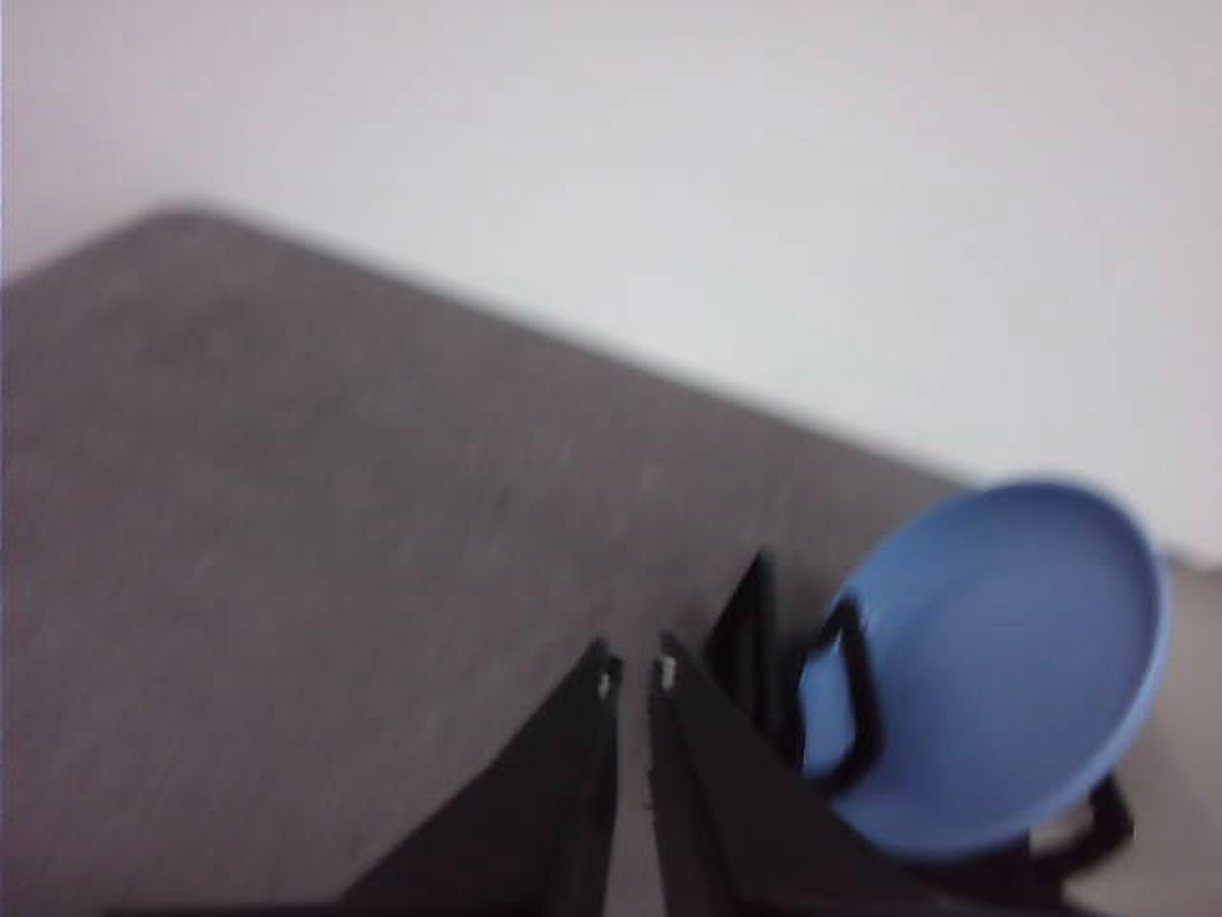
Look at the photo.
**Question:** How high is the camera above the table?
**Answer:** It's 0.334 m up.

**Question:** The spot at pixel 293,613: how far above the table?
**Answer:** It's 0.000 m up.

